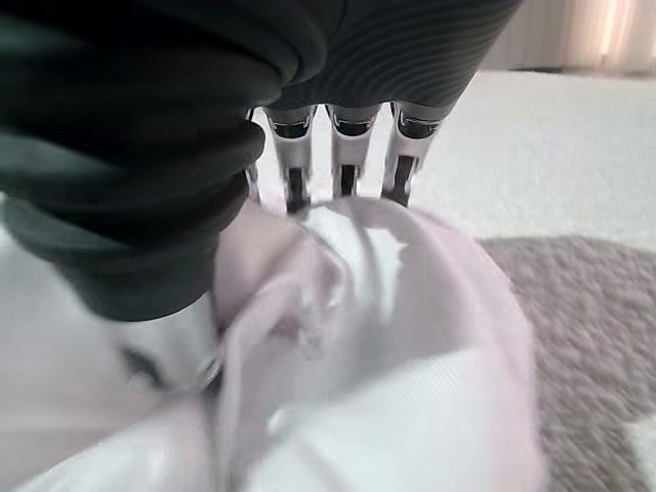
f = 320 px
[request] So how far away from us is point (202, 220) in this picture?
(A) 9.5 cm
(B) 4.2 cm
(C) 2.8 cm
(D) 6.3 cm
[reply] (D) 6.3 cm
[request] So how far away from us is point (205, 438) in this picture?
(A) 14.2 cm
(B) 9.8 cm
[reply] (B) 9.8 cm
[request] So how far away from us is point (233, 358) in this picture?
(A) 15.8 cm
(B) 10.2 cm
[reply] (B) 10.2 cm
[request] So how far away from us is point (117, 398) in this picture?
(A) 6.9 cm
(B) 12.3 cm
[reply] (B) 12.3 cm
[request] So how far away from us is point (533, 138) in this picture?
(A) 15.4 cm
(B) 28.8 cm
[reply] (B) 28.8 cm
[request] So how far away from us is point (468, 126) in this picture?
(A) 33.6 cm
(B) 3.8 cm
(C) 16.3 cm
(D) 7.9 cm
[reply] (A) 33.6 cm
